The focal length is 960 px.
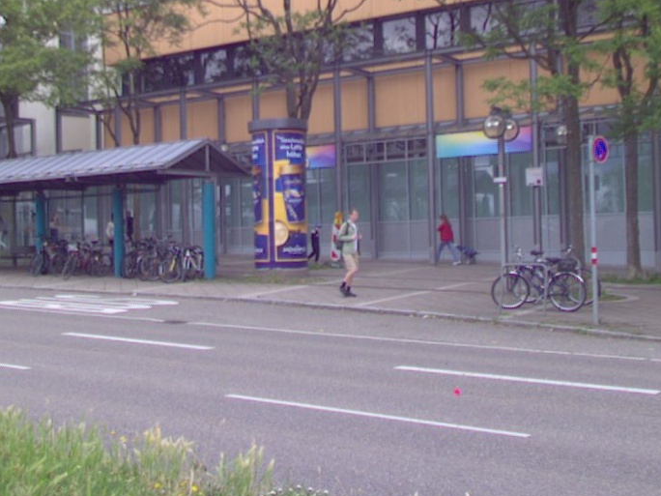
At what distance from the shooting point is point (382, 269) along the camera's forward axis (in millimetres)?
29967

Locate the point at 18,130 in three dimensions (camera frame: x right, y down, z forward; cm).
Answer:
(-1430, -526, 4327)

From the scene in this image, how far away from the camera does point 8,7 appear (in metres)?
32.1

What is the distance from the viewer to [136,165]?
25085mm

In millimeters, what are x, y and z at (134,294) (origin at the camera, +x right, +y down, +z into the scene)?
(-4755, 1083, 23254)

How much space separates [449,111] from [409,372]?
2198cm

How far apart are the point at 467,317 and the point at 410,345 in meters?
3.22

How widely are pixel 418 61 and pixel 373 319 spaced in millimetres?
16507

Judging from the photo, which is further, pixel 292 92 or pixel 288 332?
pixel 292 92

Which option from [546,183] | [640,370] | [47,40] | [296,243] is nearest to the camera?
[640,370]

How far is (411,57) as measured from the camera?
3004cm

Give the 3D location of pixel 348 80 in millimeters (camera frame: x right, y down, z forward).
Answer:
(602, -5745, 33941)

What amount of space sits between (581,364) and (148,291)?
14024 mm

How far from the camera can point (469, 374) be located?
1103cm

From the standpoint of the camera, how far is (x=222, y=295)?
881 inches

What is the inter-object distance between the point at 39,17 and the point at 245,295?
16.0m

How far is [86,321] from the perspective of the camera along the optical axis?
1800 centimetres

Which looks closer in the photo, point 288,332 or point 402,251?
point 288,332

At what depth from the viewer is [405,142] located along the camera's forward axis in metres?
30.3

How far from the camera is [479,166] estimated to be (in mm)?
31788

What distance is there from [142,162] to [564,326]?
1344 cm

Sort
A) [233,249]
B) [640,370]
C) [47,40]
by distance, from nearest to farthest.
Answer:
[640,370], [47,40], [233,249]

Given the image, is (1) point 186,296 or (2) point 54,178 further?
(2) point 54,178
